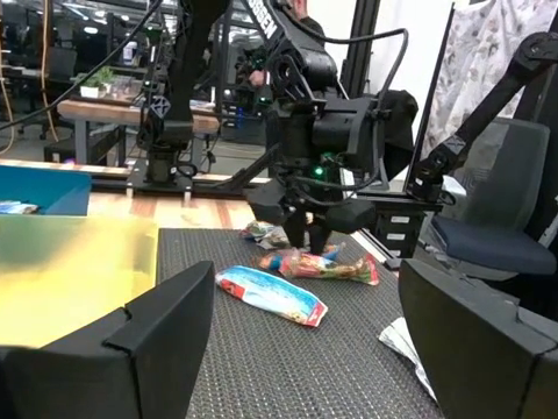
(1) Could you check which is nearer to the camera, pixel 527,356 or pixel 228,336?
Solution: Pixel 527,356.
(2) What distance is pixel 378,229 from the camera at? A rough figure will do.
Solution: 865 millimeters.
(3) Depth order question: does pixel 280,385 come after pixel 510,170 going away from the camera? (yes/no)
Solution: No.
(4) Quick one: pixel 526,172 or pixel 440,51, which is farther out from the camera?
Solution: Pixel 440,51.
